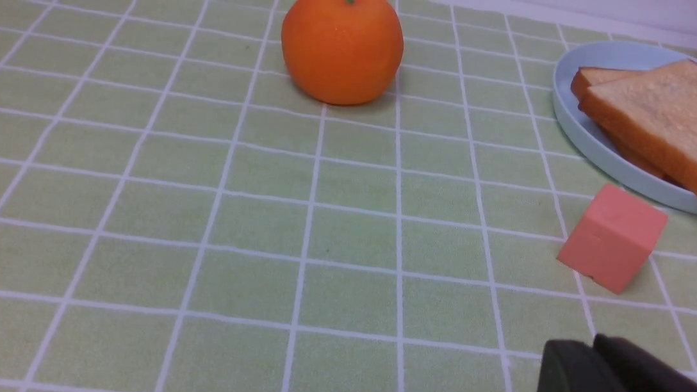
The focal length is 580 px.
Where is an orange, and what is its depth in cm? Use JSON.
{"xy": [343, 50], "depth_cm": 33.5}
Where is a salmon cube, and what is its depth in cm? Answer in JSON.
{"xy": [612, 237], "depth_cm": 28.4}
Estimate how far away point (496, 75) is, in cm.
43.2
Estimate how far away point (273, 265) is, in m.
0.27
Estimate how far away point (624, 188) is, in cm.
36.2
